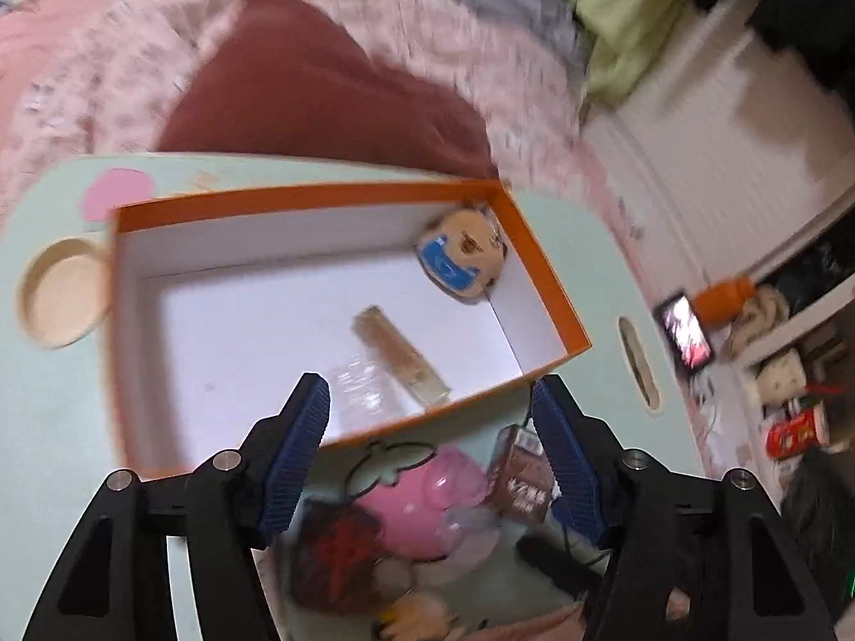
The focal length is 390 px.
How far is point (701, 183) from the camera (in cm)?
66.7
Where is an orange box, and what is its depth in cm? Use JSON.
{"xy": [240, 293], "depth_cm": 22.0}
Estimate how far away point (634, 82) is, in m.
0.81
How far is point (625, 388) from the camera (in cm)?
30.9
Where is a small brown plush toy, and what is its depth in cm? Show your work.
Location: (460, 253)
Opposite edges: (435, 281), (495, 222)
Apparent size = √((495 - 435)² + (281 - 222)²) = 84 px
Real size ≈ 5.7 cm
Distance = focal length × real size / apparent size = 390 × 5.7 / 84 = 26.5 cm
